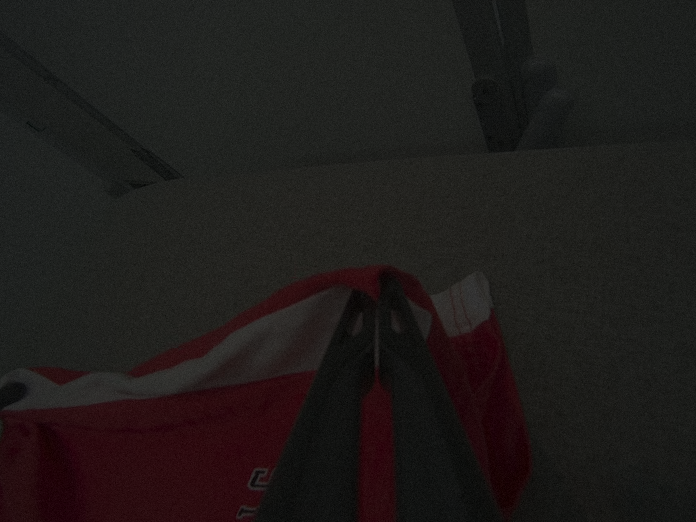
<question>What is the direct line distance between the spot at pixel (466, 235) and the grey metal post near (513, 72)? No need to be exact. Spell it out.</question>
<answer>thirty-four centimetres</answer>
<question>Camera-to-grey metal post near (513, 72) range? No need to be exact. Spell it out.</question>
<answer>forty-two centimetres</answer>
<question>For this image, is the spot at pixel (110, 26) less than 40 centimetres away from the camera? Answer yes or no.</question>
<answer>no</answer>
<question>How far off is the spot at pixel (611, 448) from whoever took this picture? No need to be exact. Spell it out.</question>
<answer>twelve centimetres</answer>
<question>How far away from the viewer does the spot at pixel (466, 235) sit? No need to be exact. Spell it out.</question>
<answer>twenty centimetres</answer>
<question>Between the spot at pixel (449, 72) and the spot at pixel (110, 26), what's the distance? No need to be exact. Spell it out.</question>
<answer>fifty-eight centimetres</answer>
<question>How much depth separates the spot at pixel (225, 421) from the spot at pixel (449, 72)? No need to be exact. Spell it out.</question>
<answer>twenty-six centimetres</answer>
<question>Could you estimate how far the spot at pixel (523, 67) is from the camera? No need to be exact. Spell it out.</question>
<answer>forty-one centimetres</answer>
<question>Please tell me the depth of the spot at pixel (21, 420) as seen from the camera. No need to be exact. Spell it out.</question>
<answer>twenty-three centimetres</answer>
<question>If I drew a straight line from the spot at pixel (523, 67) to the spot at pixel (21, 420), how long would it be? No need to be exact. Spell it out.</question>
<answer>fifty-six centimetres</answer>
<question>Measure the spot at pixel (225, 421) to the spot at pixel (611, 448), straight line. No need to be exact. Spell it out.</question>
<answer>seventeen centimetres</answer>
